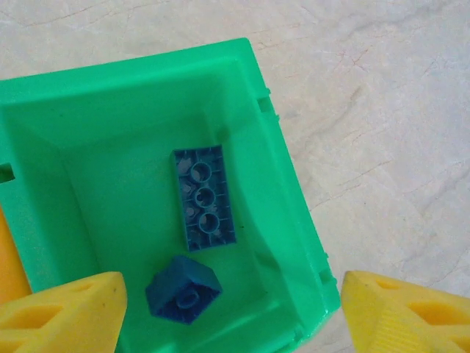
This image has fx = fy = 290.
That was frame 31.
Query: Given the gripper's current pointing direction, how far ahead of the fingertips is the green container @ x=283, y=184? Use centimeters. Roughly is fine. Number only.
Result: 6
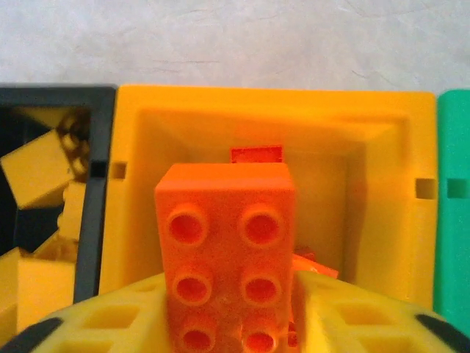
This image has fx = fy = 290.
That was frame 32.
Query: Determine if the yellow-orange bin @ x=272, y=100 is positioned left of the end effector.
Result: no
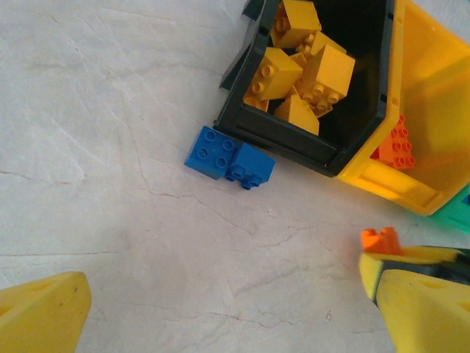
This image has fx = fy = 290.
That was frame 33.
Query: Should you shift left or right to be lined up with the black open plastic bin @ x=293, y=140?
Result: right
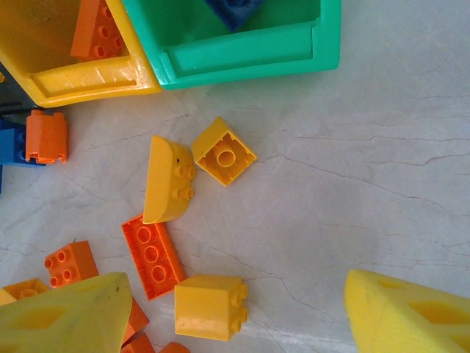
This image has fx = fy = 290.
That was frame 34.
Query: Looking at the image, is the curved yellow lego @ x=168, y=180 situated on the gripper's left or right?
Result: left
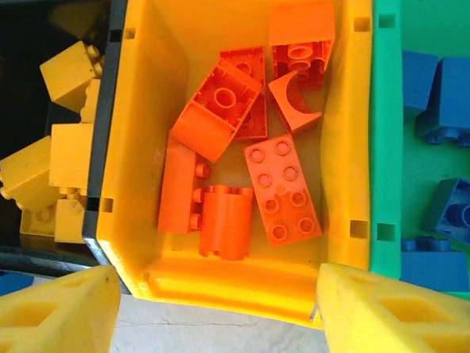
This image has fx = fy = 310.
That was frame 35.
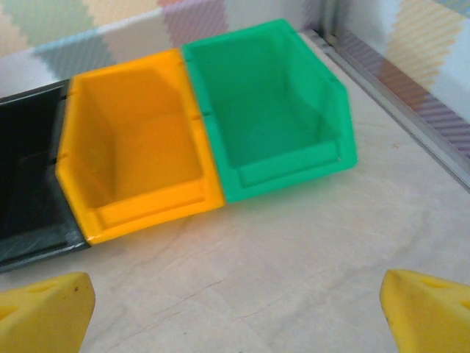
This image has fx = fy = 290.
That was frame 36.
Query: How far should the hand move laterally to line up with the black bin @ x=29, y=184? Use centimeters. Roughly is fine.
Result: left: 24
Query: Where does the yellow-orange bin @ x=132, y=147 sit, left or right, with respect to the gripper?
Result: left
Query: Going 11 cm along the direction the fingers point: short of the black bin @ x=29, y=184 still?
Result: yes
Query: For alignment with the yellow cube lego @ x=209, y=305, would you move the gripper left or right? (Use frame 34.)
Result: left
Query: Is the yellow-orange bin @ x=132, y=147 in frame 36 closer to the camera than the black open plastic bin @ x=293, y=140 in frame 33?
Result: no
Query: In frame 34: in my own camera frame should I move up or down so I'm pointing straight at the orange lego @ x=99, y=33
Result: up
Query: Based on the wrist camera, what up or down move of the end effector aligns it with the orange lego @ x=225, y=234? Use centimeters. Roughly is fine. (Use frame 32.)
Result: up: 3
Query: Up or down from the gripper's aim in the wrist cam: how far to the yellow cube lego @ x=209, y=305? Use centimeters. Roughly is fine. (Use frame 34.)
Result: down: 8
